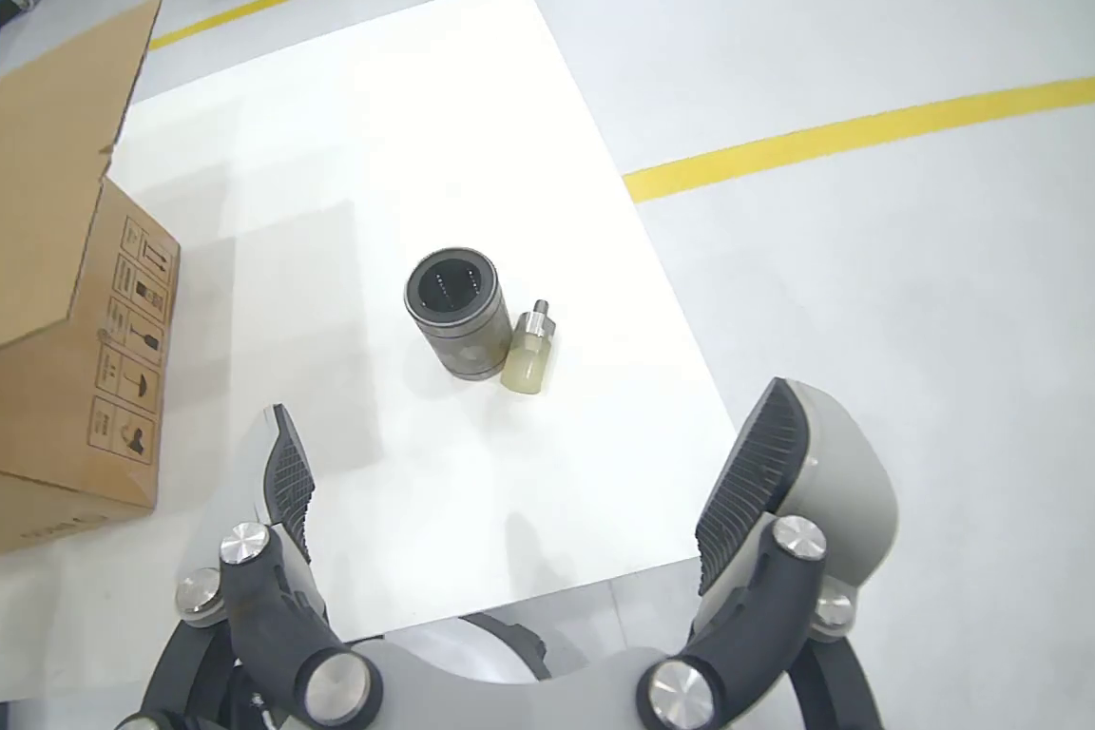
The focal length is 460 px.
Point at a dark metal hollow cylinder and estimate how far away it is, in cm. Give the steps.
Pixel: (451, 296)
Edges: (425, 336), (500, 291)
Apparent size = sqrt((500 - 425)^2 + (336 - 291)^2) = 87 px
Real size: about 4.8 cm
Depth = focal length * real size / apparent size = 460 * 4.8 / 87 = 25.4 cm
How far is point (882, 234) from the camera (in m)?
1.02
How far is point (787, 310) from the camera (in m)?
0.98
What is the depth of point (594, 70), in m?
1.40
